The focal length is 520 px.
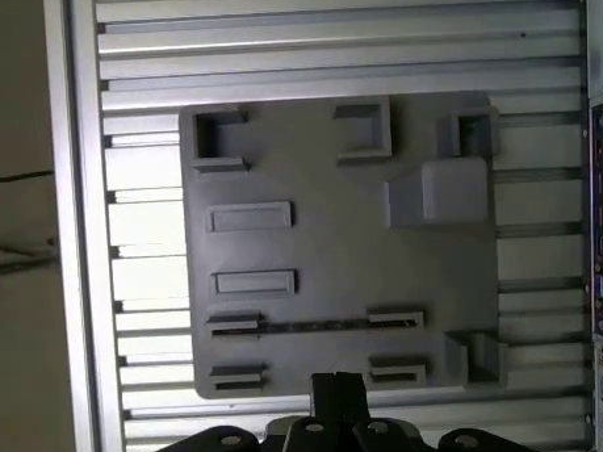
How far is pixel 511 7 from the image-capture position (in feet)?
1.213

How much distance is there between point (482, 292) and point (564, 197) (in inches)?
3.52

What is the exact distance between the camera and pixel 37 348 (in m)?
1.141

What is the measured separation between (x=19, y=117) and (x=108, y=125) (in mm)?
949

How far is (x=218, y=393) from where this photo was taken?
0.352m

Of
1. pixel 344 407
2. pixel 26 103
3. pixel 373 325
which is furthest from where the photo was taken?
pixel 26 103

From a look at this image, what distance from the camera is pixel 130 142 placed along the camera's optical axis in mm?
372

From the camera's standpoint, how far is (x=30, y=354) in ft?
3.747

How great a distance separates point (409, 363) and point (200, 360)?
146 mm

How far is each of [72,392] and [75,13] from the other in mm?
271

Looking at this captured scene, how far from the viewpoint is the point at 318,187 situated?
0.363m

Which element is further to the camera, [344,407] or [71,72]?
[71,72]

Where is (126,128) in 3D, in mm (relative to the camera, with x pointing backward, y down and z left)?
(-371, -69, 124)

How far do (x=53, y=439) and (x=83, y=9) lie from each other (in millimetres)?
1082

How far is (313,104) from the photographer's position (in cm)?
36.4

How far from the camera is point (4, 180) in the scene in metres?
1.165

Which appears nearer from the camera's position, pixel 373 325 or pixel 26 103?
pixel 373 325

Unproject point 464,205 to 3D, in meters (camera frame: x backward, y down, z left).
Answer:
(-0.227, -0.009, -0.071)

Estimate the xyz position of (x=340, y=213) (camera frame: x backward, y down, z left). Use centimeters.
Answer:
(-36.3, -0.8, -2.7)

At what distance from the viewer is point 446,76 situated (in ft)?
1.214

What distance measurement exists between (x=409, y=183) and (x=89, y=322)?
25.1 cm

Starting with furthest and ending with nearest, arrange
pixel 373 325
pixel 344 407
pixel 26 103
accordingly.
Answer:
pixel 26 103, pixel 373 325, pixel 344 407
